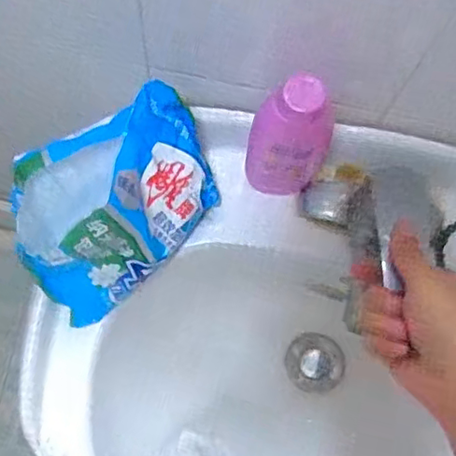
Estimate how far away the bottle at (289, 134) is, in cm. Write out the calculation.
Endpoints: (305, 73), (275, 194)
Real size ≈ 10.0 cm
Size in the image = √((305 − 275)² + (194 − 73)²) = 125 px
Focal length ≈ 610 px
Distance = focal length × real size ÷ size in the image = 610 × 10.0 ÷ 125 = 48.8 cm
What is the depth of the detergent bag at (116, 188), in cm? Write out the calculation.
Endpoints: (21, 260), (204, 154)
Real size ≈ 17.5 cm
Size in the image = √((204 − 21)² + (260 − 154)²) = 211 px
Distance = focal length × real size ÷ size in the image = 610 × 17.5 ÷ 211 = 50.6 cm
